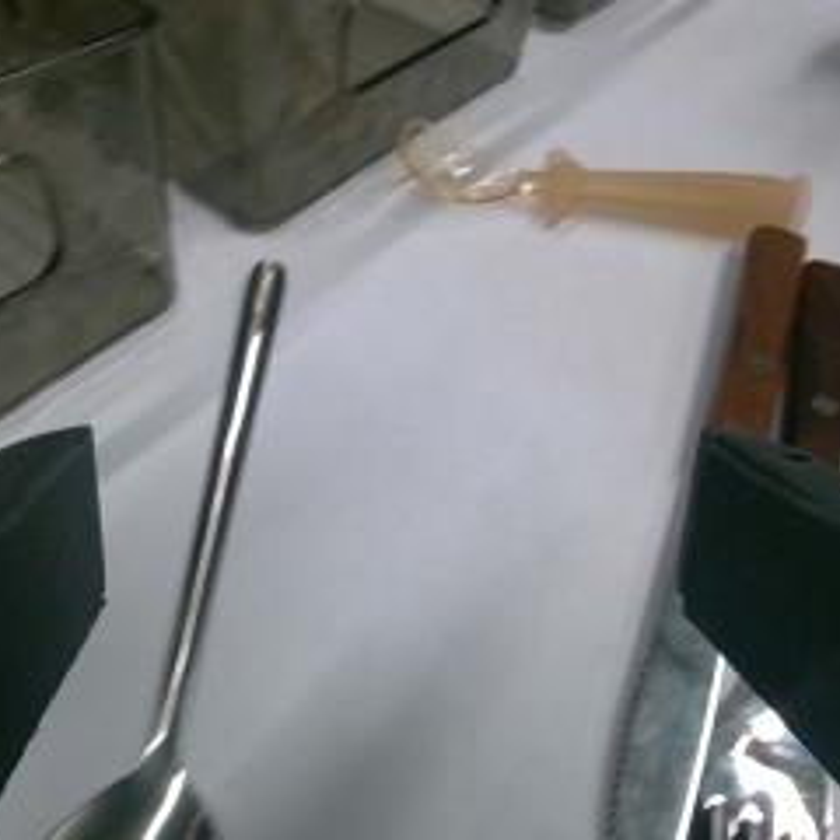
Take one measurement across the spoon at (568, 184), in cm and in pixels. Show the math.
Actual size ≈ 12.5 cm
Opposite edges: (402, 160), (800, 219)
Apparent size = √((800 - 402)² + (219 - 160)²) = 402 px
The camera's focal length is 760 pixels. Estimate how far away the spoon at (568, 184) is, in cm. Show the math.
Distance from the camera = focal length · actual size / apparent size = 760 · 12.5 / 402 = 23.6 cm
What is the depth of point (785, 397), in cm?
19.3
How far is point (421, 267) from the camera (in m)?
0.226
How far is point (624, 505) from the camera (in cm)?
17.9
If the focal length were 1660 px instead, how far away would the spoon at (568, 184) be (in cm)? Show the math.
Distance from the camera = focal length · actual size / apparent size = 1660 · 12.5 / 402 = 51.6 cm
